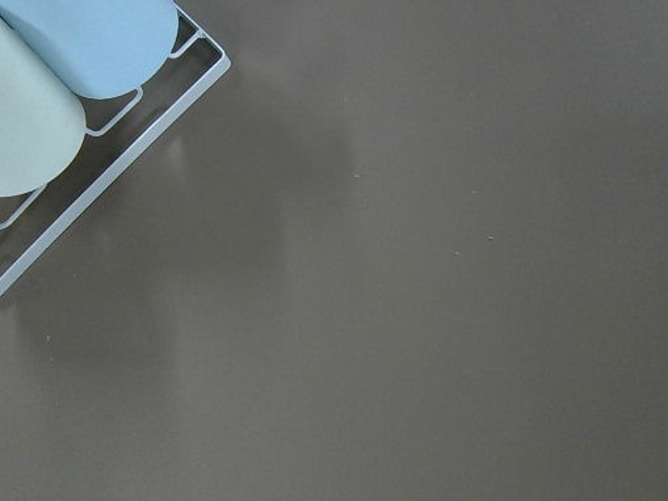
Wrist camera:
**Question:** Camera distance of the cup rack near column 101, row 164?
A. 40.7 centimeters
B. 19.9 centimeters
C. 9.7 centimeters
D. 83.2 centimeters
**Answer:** A

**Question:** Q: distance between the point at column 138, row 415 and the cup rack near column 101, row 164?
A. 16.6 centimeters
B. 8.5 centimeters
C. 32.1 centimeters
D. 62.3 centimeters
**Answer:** A

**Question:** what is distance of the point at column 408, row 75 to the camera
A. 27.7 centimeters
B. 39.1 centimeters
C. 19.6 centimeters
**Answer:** B

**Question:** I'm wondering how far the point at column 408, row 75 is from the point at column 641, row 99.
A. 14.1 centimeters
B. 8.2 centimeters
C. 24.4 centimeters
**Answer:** A

